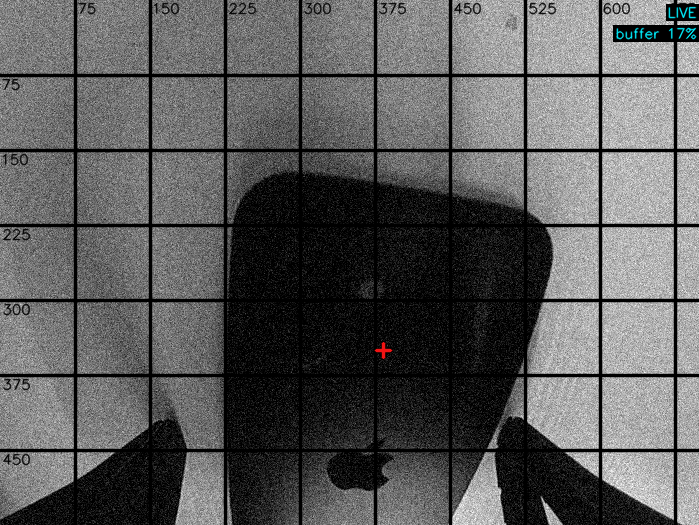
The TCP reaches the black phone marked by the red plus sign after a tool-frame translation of 0.010 meters to the right, 0.033 meters up and 0.003 meters forward.
